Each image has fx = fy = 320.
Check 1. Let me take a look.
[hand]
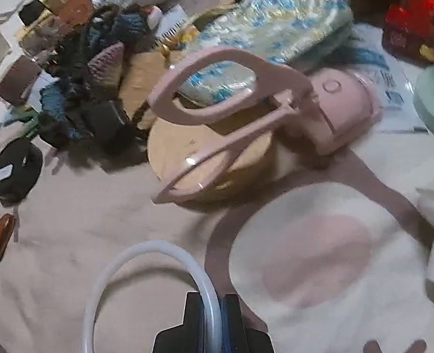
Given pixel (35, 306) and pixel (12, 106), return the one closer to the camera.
pixel (35, 306)
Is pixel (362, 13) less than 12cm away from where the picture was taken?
nope
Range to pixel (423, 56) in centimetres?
about 15.9cm
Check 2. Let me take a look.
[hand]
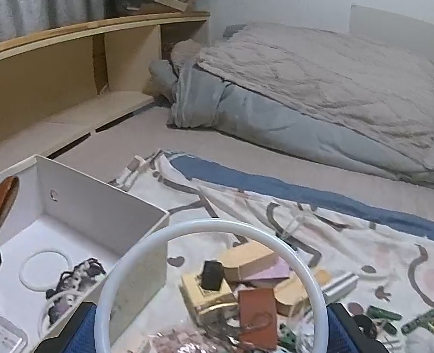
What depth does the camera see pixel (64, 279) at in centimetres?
about 37.0cm
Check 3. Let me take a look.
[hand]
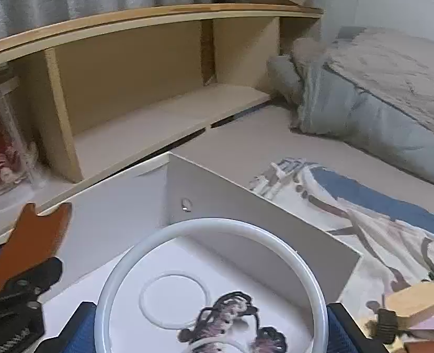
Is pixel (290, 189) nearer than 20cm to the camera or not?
nope
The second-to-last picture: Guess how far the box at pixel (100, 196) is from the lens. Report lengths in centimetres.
about 40.5cm
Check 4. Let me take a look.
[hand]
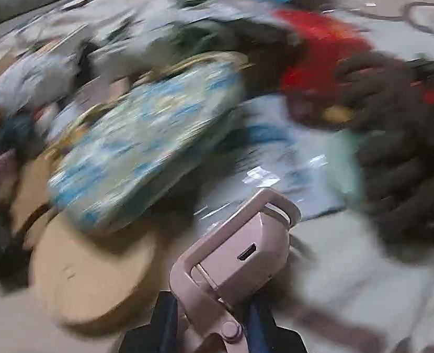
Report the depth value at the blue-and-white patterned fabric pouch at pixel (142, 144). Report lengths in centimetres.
about 14.8cm
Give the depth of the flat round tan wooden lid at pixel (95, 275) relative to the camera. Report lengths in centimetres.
about 12.5cm
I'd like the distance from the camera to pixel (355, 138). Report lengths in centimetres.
about 14.7cm
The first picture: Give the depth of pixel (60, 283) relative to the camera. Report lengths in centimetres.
about 15.8cm
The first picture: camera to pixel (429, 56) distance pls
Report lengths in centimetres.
about 15.5cm
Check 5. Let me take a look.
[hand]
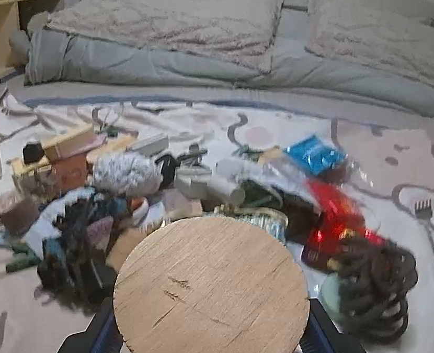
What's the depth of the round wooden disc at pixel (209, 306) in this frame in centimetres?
about 9.3cm
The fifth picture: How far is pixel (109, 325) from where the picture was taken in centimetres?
about 9.0cm
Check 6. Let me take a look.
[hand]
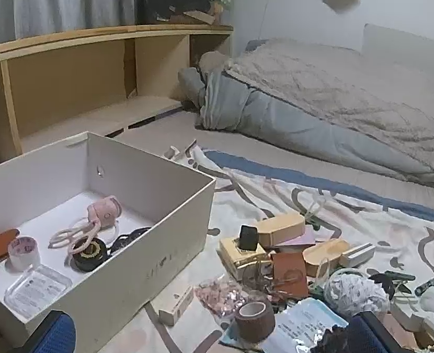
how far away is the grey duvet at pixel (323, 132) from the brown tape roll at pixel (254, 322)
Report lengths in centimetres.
about 65.7cm
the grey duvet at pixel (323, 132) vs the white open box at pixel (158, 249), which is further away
the grey duvet
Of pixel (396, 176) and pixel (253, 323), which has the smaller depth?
pixel (253, 323)
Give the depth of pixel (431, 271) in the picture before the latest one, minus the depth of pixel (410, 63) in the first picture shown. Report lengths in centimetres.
10.4cm
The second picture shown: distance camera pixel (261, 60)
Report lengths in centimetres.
about 82.8cm
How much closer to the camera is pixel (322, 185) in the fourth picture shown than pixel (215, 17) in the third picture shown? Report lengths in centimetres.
53.1cm
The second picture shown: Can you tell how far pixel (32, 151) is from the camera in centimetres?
about 69.6cm
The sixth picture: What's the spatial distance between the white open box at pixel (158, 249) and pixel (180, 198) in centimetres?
about 13.6cm
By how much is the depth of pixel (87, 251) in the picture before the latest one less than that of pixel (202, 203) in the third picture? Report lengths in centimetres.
15.0cm
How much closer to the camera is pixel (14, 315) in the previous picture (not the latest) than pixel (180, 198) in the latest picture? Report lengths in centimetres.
25.5cm
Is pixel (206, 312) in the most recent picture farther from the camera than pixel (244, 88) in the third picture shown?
nope
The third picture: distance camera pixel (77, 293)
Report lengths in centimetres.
about 33.0cm
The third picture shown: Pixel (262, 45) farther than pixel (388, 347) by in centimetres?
about 67.0cm
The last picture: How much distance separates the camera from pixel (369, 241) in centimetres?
about 47.7cm
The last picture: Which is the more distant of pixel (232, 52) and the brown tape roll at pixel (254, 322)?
pixel (232, 52)
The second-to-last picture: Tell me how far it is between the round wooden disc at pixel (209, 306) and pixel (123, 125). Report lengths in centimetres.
about 48.4cm
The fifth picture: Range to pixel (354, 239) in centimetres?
about 23.7cm
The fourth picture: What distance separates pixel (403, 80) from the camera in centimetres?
about 10.2cm
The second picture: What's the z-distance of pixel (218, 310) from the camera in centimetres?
about 34.8cm
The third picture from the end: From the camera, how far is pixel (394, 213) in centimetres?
about 10.9cm
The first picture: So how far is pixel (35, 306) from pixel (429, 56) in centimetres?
about 27.8cm
